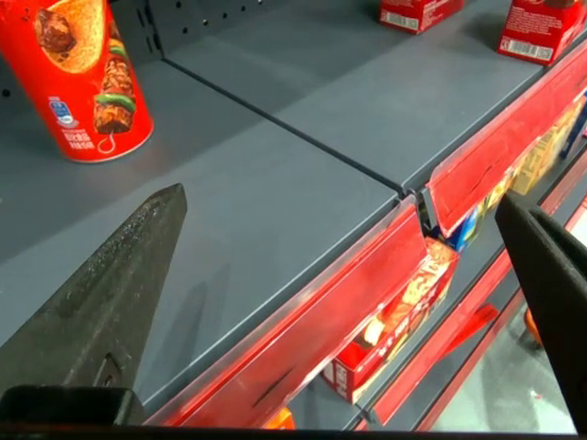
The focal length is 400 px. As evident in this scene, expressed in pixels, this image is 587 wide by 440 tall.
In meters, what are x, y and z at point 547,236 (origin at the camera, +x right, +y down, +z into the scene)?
(0.065, 0.004, 0.100)

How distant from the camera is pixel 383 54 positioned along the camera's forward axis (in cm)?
34.4

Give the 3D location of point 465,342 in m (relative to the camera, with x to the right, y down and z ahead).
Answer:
(0.419, 0.300, 0.957)

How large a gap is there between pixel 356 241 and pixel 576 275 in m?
0.127

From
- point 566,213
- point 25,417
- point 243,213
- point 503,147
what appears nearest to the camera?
point 25,417

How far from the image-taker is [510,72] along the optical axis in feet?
1.060

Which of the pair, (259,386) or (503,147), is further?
(503,147)

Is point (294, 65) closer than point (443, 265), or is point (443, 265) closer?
point (294, 65)

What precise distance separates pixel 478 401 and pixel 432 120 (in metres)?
0.931

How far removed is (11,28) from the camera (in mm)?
212

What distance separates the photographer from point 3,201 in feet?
0.808

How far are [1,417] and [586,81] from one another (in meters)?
0.480

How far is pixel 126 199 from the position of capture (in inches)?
9.47

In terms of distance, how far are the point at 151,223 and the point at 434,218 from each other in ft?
0.641

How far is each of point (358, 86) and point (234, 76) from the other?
0.335 ft

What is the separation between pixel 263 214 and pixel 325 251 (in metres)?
0.042

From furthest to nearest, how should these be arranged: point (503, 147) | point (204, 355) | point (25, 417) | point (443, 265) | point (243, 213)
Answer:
point (443, 265), point (503, 147), point (243, 213), point (204, 355), point (25, 417)

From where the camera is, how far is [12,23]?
211 millimetres

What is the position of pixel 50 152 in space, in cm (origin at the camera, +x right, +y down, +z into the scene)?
(-16.4, -4.6, 27.7)

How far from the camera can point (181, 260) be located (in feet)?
0.679

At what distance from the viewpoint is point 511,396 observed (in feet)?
3.171

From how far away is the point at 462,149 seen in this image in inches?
10.31

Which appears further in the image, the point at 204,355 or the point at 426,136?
the point at 426,136
